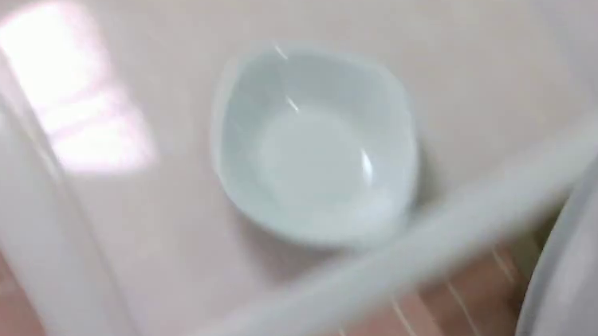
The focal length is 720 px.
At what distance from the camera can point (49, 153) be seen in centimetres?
44.0

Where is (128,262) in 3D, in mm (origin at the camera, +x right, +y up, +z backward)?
(-99, -55, -417)

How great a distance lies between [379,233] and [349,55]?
0.456 feet

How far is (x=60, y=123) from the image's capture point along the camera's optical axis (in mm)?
449

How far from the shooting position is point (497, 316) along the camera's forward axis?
0.438 m

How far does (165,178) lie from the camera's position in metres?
0.442

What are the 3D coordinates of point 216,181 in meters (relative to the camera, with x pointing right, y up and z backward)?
(-0.051, -0.009, -0.446)

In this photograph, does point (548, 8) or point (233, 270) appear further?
point (548, 8)

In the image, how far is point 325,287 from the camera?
28.6 centimetres

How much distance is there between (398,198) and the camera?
423 mm

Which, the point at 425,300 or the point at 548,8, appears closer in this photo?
the point at 425,300

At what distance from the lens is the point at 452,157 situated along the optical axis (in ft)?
1.563

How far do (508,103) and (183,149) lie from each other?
0.732ft

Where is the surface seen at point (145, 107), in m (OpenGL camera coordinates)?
(-0.097, 0.038, -0.461)

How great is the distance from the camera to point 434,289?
44.1 centimetres

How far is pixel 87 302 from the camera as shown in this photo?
0.923 ft

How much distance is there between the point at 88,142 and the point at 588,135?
28.4 cm

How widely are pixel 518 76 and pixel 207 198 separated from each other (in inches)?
9.26

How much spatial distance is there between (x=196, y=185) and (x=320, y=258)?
88 millimetres

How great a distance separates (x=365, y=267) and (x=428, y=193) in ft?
0.600

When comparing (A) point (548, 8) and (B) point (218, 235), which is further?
(A) point (548, 8)
